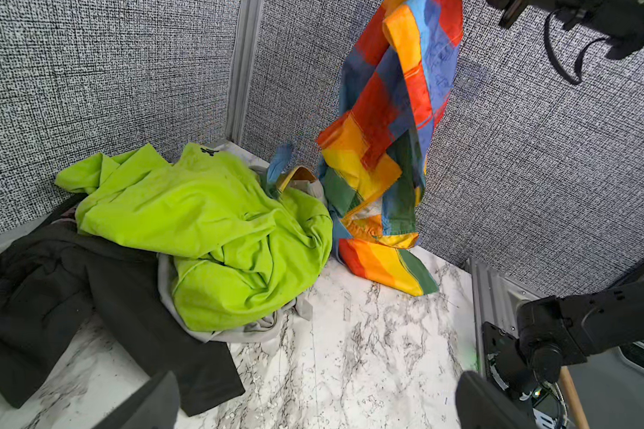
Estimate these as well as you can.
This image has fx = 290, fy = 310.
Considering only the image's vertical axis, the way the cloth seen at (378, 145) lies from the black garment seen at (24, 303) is up.
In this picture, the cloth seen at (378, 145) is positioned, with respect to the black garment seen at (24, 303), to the right.
